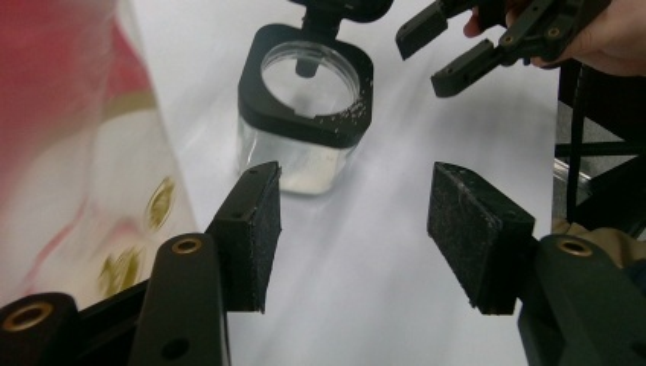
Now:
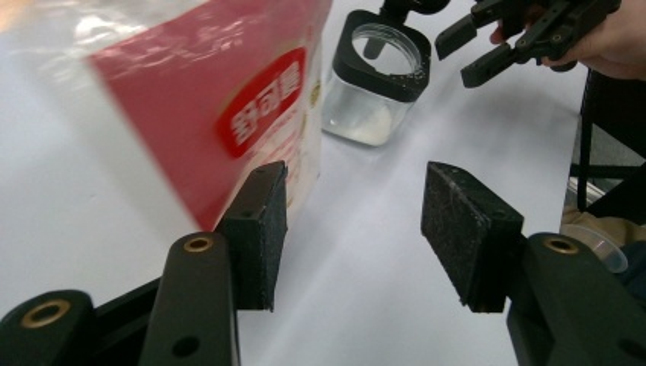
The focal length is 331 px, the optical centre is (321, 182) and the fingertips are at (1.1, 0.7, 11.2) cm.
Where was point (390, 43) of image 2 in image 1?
[322, 63]
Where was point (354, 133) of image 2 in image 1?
[288, 182]
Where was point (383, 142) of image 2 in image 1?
[327, 189]
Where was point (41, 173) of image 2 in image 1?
out of view
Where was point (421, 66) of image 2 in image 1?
[360, 96]
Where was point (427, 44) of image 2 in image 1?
[367, 64]
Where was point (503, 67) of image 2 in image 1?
[484, 72]
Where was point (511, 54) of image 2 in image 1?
[494, 54]
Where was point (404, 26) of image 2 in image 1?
[337, 41]
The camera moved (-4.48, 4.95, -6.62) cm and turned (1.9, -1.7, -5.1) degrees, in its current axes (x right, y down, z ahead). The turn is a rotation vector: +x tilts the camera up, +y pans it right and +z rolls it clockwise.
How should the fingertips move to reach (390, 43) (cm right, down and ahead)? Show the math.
Same point in image 1: (322, 63)
Lens distortion: small
Without the rotation = (322, 63) rotated by (-1.9, 1.7, 5.1) degrees = (342, 76)
Shift in x = 342 - 390 = -48 px
Pixels from centre = 342 - 321 = 21 px
Depth = (focal length * move right - pixels from centre * move ahead) / shift = (331 * (-4.48) - 21 * (-6.62)) / (-48) = (-1482.88 - (-139.02)) / (-48) = -1343.86 / (-48) = 28.0 cm
Right of the camera = (x - centre x) * depth / focal length = (390 - 321) * 28.0 / 331 = 5.8 cm
Down from the camera = (y - centre y) * depth / focal length = (43 - 182) * 28.0 / 331 = -11.8 cm
From the fingertips = (right, down, depth) - fingertips = (5.8, -11.8, 28.0) - (1.1, 0.7, 11.2) = (4.7, -12.5, 16.8) cm
Would closing now pinch that exact spot? no
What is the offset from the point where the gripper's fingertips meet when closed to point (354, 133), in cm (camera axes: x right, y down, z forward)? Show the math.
Same point in image 1: (288, 182)
Lens distortion: small
Without the rotation = (288, 182) rotated by (-1.9, 1.7, 5.1) degrees = (298, 190)
Shift in y = 190 - 133 = 57 px
Pixels from centre = 190 - 182 = 8 px
Depth = (focal length * move down - pixels from centre * move ahead) / shift = (331 * 4.95 - 8 * (-6.62)) / 57 = (1638.45 - (-52.96)) / 57 = 1691.41 / 57 = 29.7 cm
Right of the camera = (x - centre x) * depth / focal length = (354 - 321) * 29.7 / 331 = 3.0 cm
Down from the camera = (y - centre y) * depth / focal length = (133 - 182) * 29.7 / 331 = -4.4 cm
From the fingertips = (right, down, depth) - fingertips = (3.0, -4.4, 29.7) - (1.1, 0.7, 11.2) = (1.9, -5.1, 18.5) cm
Would closing now pinch that exact spot? no
